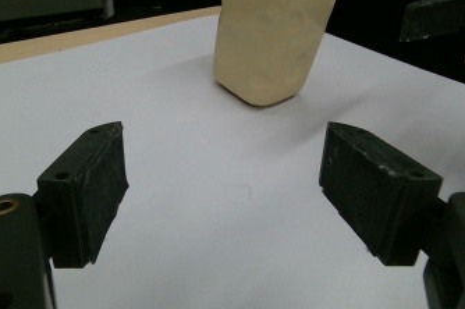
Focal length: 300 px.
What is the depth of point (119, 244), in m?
0.18
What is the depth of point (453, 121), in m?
0.33
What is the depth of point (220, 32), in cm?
29.5
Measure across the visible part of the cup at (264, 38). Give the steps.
Actual size: about 9.6 cm
Endpoints: (218, 32), (317, 46)
Size in pixels = sqrt((317 - 218)^2 + (46 - 32)^2) = 100 px
